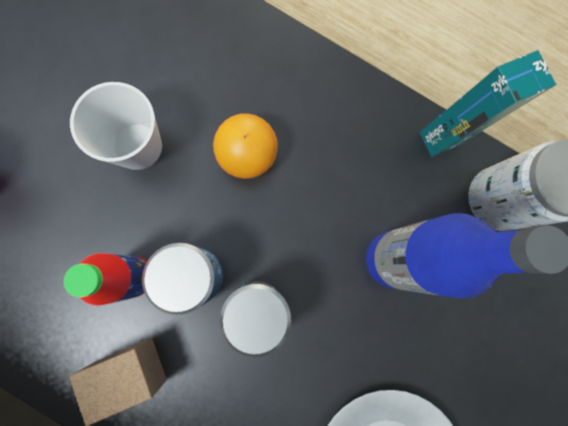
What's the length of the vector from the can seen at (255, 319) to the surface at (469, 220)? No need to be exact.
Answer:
23 cm
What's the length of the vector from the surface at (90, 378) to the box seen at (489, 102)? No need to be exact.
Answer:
51 cm
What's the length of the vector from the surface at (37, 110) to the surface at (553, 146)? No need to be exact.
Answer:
63 cm
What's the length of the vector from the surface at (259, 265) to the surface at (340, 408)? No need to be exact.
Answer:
21 cm
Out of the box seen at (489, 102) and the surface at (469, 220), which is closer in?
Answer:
the surface at (469, 220)
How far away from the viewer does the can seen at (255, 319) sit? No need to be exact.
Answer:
43 cm
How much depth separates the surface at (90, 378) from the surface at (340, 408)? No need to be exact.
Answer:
8 cm
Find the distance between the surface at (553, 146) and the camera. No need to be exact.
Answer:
44 cm
